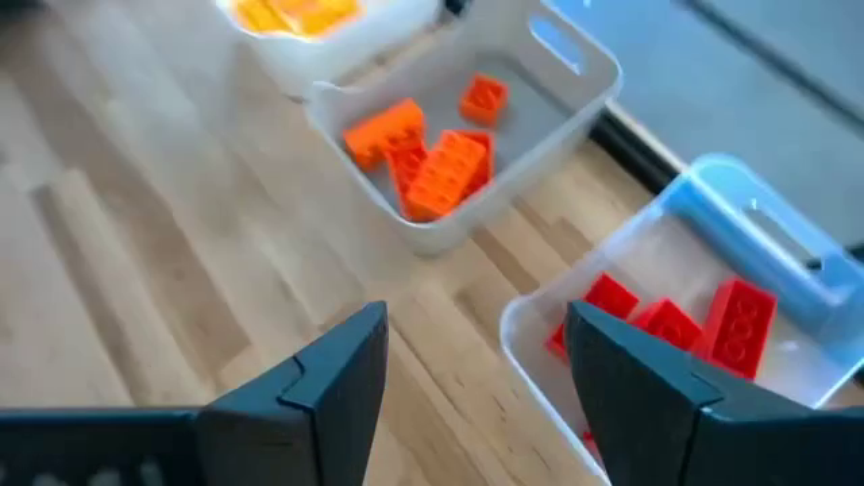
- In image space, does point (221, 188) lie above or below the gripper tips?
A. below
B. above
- B.
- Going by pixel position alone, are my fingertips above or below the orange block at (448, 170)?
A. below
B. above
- A.
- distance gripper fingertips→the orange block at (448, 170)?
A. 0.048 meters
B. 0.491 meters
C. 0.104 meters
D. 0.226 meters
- D.
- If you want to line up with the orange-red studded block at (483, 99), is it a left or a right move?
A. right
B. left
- A.
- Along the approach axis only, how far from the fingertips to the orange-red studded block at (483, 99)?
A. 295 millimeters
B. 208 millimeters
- A.
